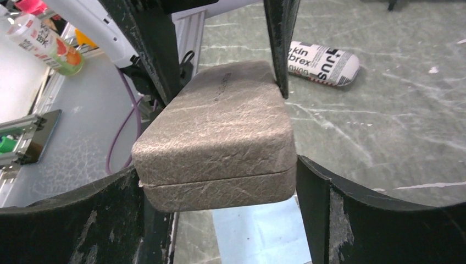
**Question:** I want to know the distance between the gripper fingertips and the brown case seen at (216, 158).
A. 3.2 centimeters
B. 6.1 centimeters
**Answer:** B

